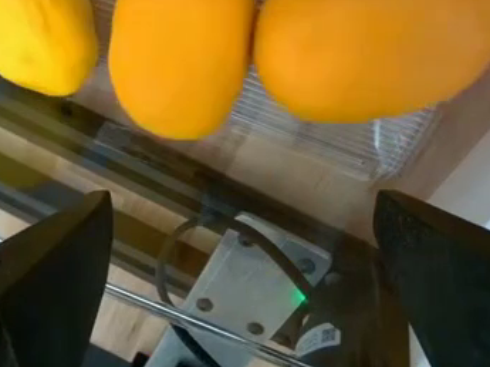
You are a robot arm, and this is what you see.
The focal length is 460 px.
### up or down, gripper frame, gripper line to the lemon near (27, 9), how far
No need to be exact.
4 cm up

### Give the horizontal offset in the image from the fingertips to the lemon near (27, 9). No need to be exact.
7 cm left

### Would a 14 cm advance of the TCP along its approach vector fall short of the lemon near (27, 9)?
no

